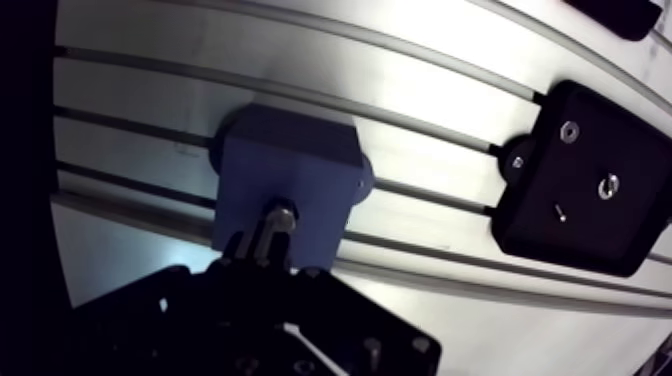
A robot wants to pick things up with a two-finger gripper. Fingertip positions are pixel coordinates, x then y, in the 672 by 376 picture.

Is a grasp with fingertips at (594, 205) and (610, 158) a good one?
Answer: Yes

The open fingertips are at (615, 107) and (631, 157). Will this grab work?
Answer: No

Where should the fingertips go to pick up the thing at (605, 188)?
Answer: [[592, 203], [619, 163]]

